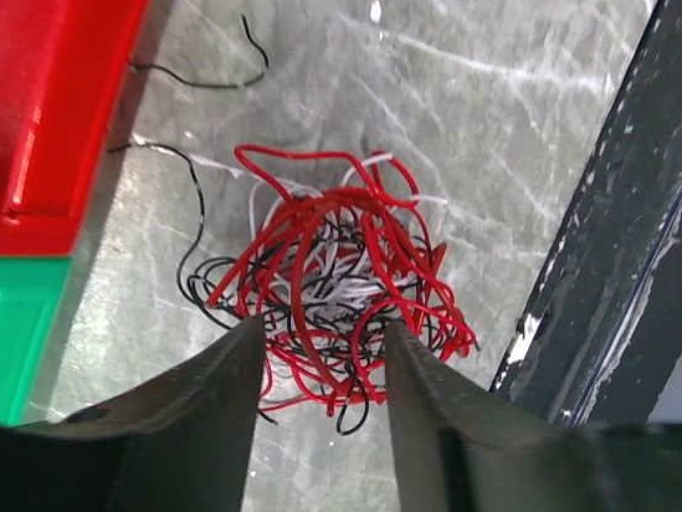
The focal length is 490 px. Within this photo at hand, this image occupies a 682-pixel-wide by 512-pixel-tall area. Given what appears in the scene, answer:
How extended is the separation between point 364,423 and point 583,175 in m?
0.177

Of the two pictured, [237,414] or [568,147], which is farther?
[568,147]

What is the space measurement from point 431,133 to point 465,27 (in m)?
0.049

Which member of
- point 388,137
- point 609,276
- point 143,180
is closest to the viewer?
point 143,180

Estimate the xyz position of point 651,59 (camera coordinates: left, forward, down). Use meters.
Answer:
(-0.159, 0.249, -0.101)

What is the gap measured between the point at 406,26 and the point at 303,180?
82 mm

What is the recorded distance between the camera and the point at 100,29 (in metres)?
0.158

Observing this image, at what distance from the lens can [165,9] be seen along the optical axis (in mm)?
195

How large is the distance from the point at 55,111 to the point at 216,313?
0.356 feet

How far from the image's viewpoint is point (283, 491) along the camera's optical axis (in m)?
0.262

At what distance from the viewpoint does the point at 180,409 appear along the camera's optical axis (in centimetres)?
7.9

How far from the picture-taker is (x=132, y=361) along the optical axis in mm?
225

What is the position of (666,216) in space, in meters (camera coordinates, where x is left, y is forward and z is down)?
(-0.186, 0.275, -0.022)

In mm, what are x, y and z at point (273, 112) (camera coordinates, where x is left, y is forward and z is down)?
(29, 213, -62)

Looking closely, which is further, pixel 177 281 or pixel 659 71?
pixel 659 71

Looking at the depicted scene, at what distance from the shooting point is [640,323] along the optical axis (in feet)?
0.938

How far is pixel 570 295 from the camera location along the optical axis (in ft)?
0.897

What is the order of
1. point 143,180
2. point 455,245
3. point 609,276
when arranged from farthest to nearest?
point 609,276
point 455,245
point 143,180

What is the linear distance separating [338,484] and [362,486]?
0.014m

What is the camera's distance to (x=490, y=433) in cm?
6.8

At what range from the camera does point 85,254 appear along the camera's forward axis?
0.209 m

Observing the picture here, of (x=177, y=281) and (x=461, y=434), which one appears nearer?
(x=461, y=434)

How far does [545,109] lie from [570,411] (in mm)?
180
